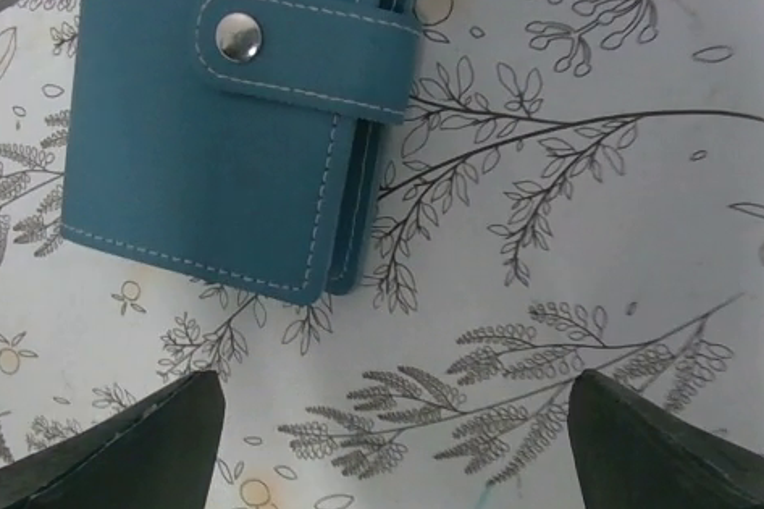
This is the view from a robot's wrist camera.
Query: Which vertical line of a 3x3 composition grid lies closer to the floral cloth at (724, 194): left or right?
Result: Right
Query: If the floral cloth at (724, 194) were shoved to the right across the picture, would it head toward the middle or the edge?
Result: The edge
